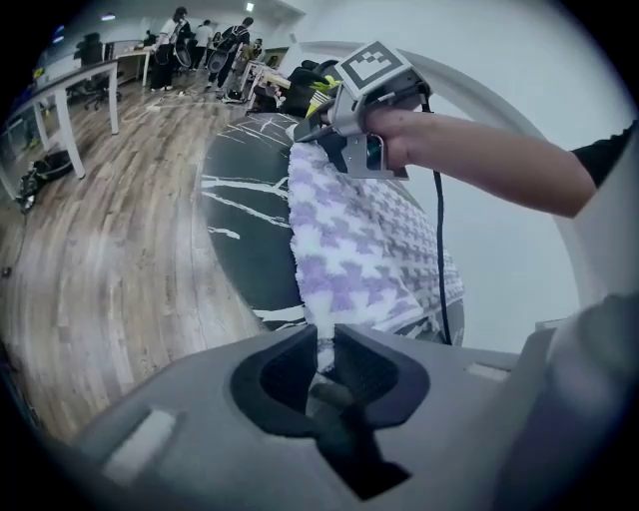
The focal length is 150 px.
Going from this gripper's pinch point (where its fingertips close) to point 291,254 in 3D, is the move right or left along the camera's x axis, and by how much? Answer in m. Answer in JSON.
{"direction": "left", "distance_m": 0.038}

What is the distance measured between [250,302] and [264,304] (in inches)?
0.41

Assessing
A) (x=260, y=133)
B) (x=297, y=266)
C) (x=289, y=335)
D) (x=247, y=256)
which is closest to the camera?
(x=289, y=335)

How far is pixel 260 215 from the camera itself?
0.143 metres

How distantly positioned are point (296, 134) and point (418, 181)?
93.2cm

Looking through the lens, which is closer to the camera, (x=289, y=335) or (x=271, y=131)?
(x=289, y=335)

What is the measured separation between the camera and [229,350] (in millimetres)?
63

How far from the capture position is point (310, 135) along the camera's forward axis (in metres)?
0.180

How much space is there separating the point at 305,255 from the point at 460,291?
574 mm

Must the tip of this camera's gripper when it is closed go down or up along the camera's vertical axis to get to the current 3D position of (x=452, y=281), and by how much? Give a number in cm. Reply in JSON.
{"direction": "down", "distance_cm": 4.5}

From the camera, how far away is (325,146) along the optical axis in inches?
8.10

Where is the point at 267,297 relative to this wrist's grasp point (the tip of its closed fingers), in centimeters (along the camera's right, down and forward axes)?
(-5.0, -1.7, -0.1)

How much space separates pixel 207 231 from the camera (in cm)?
10.7

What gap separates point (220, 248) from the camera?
4.23 inches

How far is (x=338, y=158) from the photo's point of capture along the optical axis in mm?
210

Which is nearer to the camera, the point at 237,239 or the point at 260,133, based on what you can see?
the point at 237,239

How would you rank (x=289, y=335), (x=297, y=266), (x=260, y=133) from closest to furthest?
(x=289, y=335) → (x=297, y=266) → (x=260, y=133)

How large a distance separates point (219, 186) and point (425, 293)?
0.343 meters

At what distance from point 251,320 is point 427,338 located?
0.247 meters

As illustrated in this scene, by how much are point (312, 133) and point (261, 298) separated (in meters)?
0.212

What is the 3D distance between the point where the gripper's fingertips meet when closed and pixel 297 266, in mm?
57

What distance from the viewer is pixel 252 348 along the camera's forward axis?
6.8 cm

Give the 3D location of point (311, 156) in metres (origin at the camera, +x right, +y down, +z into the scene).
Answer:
(-0.017, -0.143, 0.206)

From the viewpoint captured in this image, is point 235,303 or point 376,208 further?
point 376,208

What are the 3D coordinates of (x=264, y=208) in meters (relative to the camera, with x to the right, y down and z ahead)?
(-0.061, -0.045, 0.149)

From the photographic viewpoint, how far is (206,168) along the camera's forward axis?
132mm

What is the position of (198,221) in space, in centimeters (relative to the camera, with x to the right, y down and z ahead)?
(-10.5, -2.6, 10.6)
